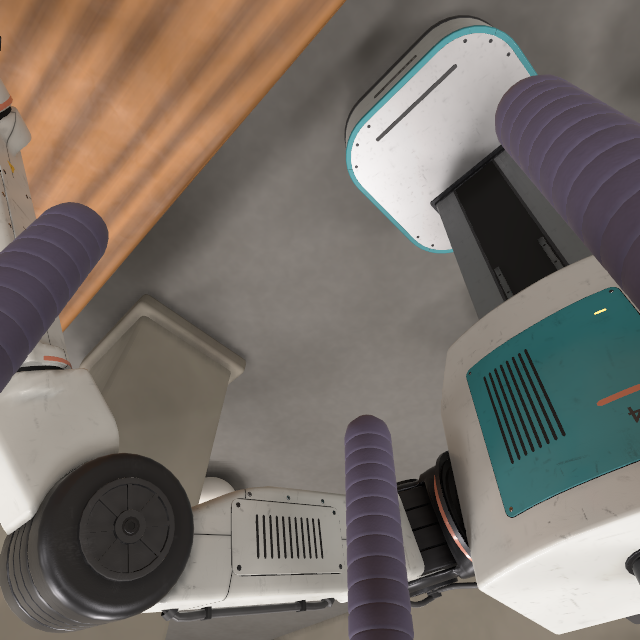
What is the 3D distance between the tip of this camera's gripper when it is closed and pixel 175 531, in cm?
27.3

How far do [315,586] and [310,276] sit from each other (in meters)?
1.462

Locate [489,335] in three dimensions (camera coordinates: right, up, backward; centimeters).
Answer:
(20.9, -1.9, -58.8)

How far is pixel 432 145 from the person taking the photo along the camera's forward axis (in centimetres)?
124.2

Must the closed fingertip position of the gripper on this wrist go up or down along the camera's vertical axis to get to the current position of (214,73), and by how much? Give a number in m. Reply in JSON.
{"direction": "up", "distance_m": 0.304}

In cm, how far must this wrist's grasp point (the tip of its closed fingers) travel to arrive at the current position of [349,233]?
158.7

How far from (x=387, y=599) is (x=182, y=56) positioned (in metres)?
0.655

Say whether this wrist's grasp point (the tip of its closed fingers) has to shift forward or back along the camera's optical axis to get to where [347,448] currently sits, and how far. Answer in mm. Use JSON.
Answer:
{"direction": "forward", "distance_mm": 25}

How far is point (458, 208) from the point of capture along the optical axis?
1.225 m

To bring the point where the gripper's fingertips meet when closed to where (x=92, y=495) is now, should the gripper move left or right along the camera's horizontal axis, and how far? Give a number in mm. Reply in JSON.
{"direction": "left", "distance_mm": 147}

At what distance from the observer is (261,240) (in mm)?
1724

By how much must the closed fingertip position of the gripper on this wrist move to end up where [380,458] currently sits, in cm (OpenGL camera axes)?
(2.0, -5.9, -1.7)

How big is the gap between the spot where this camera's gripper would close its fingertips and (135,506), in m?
0.262

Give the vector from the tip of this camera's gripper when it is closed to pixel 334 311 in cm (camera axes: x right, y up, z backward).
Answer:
(5.8, 2.1, -177.5)

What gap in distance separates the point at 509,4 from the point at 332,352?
4.377 ft

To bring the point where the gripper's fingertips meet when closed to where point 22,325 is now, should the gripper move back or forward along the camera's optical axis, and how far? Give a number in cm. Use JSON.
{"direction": "back", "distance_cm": 4.9}

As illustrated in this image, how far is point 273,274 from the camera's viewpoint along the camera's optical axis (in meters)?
1.814

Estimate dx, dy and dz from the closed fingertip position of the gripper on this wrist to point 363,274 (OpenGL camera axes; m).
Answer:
(0.164, 0.159, -1.662)

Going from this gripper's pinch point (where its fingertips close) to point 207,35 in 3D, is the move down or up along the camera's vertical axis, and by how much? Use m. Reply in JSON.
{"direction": "up", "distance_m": 0.337}

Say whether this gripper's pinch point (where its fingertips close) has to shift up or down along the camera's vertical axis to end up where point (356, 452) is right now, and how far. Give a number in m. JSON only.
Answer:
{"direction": "down", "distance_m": 0.057}
